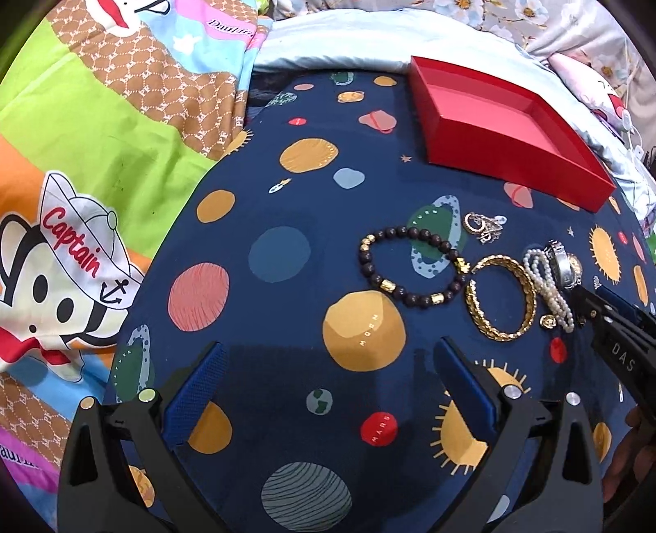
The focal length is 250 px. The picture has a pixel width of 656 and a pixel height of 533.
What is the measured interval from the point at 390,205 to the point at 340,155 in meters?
0.07

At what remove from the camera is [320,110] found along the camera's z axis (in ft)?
0.84

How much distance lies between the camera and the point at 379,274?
145 millimetres

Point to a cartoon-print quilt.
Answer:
(82, 164)

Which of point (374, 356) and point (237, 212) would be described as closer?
point (374, 356)

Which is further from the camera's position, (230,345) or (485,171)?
(485,171)

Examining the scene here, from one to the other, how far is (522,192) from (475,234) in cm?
9.3

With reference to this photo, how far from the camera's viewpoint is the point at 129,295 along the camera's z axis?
19.5 cm

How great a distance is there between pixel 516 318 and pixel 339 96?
1.040ft

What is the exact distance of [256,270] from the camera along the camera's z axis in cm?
15.5

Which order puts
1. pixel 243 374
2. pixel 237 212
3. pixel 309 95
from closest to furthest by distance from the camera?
1. pixel 243 374
2. pixel 237 212
3. pixel 309 95

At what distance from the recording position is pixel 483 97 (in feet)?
0.93

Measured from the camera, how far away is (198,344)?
0.435 feet

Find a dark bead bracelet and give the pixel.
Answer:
(410, 263)

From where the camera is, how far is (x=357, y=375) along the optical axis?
0.12 metres

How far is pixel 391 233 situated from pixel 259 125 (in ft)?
0.68

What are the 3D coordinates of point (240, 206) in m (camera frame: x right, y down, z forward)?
(-0.067, -0.047, 0.184)

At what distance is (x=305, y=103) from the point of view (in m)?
0.27

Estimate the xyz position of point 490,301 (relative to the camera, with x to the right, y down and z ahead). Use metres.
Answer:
(0.104, 0.022, 0.137)
